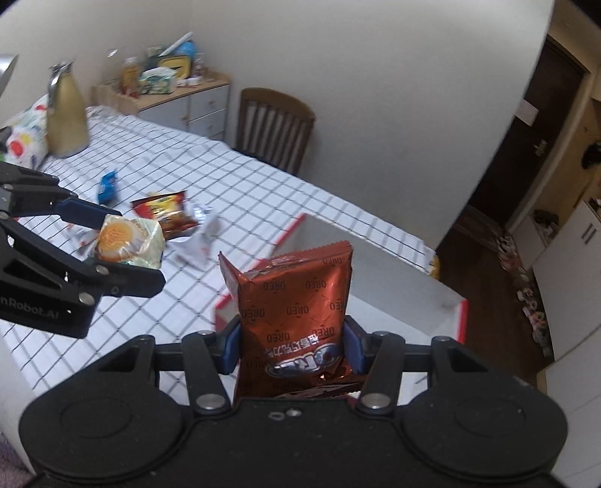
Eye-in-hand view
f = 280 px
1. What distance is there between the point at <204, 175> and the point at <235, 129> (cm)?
92.7 cm
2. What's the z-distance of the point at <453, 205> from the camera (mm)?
1183 mm
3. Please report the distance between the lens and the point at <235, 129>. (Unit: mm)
1393 mm
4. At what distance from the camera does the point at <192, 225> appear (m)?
0.449 m
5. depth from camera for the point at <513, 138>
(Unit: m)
1.923 m
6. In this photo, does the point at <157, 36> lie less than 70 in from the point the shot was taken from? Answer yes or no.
Yes
